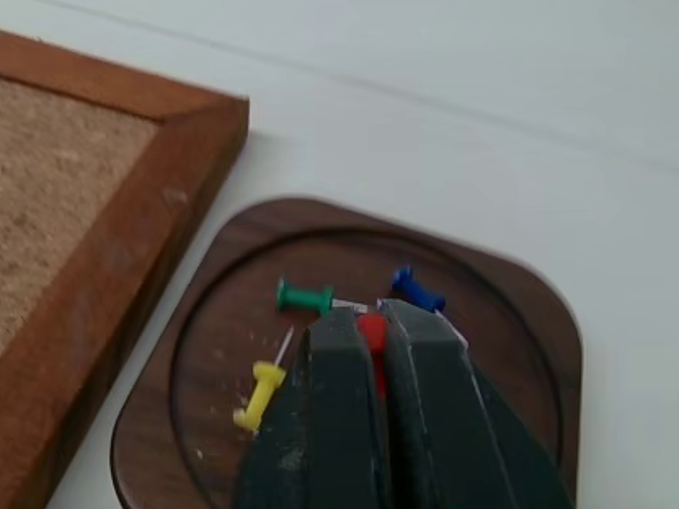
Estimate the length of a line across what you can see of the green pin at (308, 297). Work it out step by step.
True size: about 1.3 cm
Edges: (275, 293), (332, 300)
Size in pixels = sqrt((332 - 275)^2 + (300 - 293)^2) = 57 px
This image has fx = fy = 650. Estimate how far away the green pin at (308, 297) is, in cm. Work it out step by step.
Distance from the camera = focal length * true size / size in pixels = 650 * 1.3 / 57 = 14.8 cm
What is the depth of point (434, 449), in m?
0.064
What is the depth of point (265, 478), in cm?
6.4
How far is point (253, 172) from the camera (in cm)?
18.0
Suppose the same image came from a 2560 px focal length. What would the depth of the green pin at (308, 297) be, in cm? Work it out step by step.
Distance from the camera = focal length * true size / size in pixels = 2560 * 1.3 / 57 = 58.4 cm
